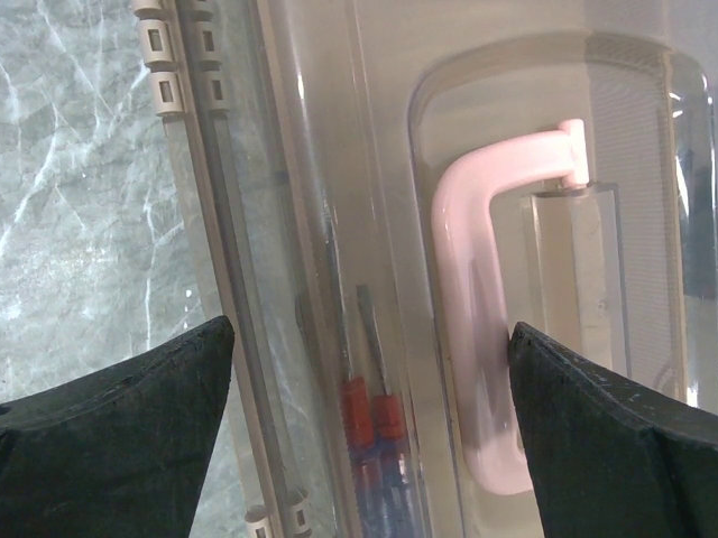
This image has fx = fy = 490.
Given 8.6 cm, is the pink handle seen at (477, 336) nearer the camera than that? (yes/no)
no
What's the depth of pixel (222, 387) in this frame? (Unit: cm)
14 cm or so.
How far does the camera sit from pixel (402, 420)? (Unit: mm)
Looks like 154 mm.
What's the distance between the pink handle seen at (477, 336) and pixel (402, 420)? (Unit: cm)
4 cm
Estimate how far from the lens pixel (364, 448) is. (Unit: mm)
Its depth is about 152 mm.
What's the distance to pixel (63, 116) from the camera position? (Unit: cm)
It's about 28 cm away.
